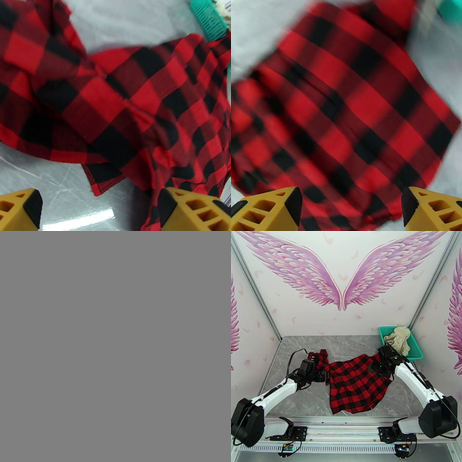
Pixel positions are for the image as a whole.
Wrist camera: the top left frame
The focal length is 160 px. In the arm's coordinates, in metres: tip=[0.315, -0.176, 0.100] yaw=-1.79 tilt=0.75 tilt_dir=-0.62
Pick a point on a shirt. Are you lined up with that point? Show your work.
Shirt: at (105, 102)
Going straight down, the gripper lands at: (73, 175)
Gap right in the image: about 0.015 m
Gap up in the image: about 0.073 m
Image right, in the arm's axes = (cos(yaw), sin(yaw)) = (cos(-1.79), sin(-1.79)) = (-0.217, -0.976)
Image up, in the arm's axes = (-sin(yaw), cos(yaw)) = (0.976, -0.217)
Move = gap right * image right + gap up * image up = 0.015 * (-0.217, -0.976) + 0.073 * (0.976, -0.217) = (0.068, -0.030) m
New position = tip + move = (0.315, -0.176) + (0.068, -0.030) = (0.383, -0.206) m
Length of the move = sqrt(0.068^2 + (-0.030)^2) = 0.074 m
Lined up (within 0.02 m)? 0.074 >= 0.02, so no
